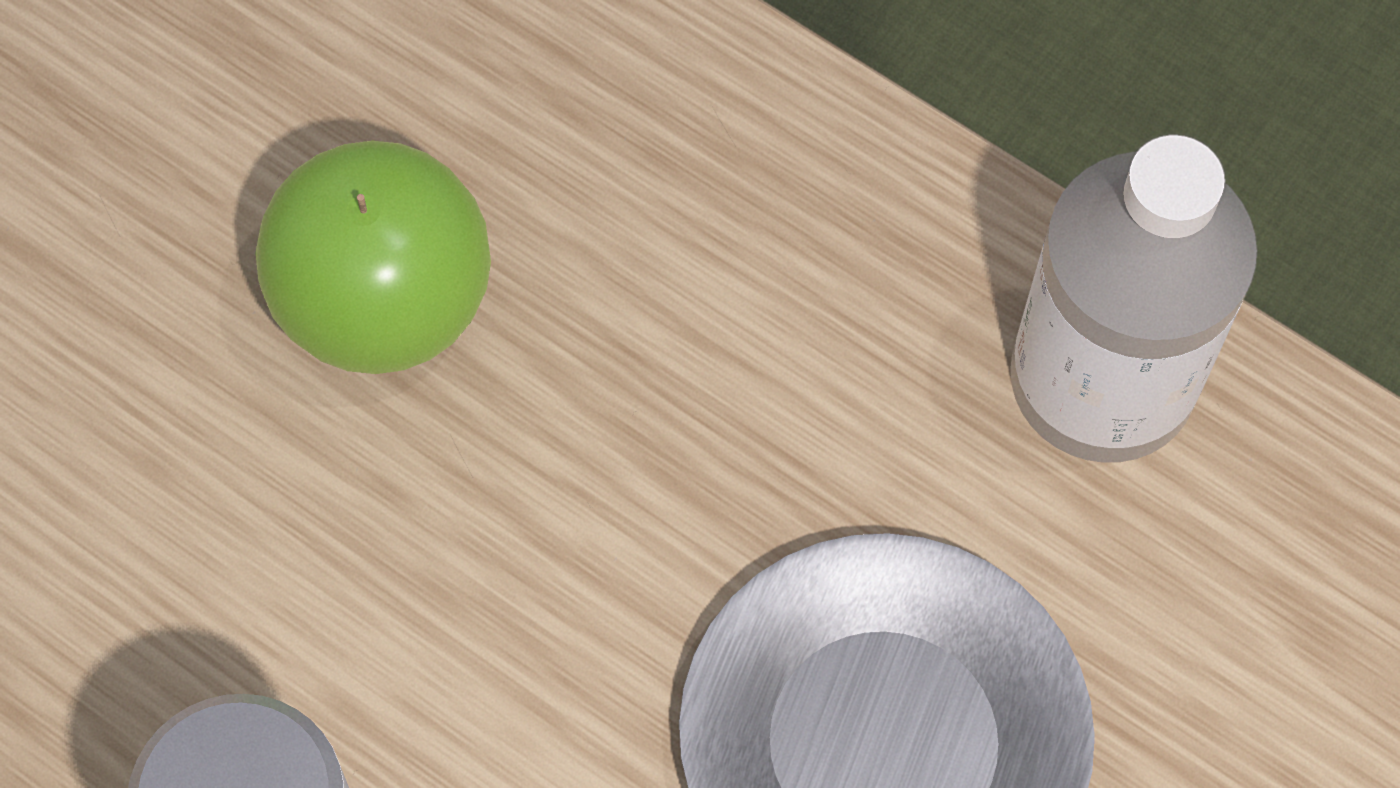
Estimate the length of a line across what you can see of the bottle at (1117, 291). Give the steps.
True span: about 6.7 cm
Opposite edges: (1037, 265), (1229, 329)
Span in pixels = sqrt((1229 - 1037)^2 + (329 - 265)^2) = 202 px
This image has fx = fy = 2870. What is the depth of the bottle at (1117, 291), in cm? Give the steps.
Distance = focal length * true span / span in pixels = 2870 * 6.7 / 202 = 95.2 cm
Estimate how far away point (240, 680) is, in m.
1.009
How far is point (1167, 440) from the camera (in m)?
1.043
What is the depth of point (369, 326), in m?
0.997
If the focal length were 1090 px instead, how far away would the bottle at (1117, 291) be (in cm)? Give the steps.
Distance = focal length * true span / span in pixels = 1090 * 6.7 / 202 = 36.2 cm
